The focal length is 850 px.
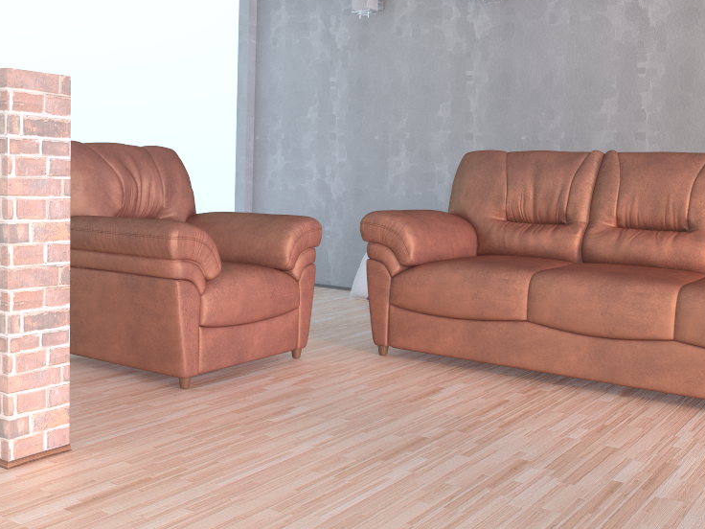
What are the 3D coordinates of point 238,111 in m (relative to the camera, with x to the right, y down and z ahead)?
(-0.86, -1.15, 6.34)

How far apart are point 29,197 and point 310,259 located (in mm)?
1632

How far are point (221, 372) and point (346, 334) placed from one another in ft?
3.41

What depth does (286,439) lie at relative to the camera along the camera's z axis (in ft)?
8.52

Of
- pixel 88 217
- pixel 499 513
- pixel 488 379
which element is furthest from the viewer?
pixel 488 379

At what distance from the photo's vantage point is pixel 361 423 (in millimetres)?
2804

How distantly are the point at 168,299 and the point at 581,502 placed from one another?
159cm

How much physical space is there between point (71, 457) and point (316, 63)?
4.20 m

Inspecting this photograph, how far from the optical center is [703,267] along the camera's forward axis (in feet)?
12.0

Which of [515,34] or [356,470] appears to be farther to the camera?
[515,34]

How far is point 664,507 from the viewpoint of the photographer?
219 cm

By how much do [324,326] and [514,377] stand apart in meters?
1.30

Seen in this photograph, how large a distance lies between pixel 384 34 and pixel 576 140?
1.51 metres

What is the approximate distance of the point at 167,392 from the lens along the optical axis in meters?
3.08

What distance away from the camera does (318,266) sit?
6.14 metres

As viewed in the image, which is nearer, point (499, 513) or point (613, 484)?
point (499, 513)

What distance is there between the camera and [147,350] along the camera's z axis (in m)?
3.16

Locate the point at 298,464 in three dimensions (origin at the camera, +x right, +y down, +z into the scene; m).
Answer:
(-0.15, 0.56, 2.38)

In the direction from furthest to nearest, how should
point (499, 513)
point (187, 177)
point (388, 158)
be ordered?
1. point (388, 158)
2. point (187, 177)
3. point (499, 513)

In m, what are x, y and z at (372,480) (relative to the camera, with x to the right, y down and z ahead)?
(0.05, 0.58, 2.28)

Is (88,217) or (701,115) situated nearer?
(88,217)

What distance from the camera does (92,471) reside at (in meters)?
2.25

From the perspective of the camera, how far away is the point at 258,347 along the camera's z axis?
344cm
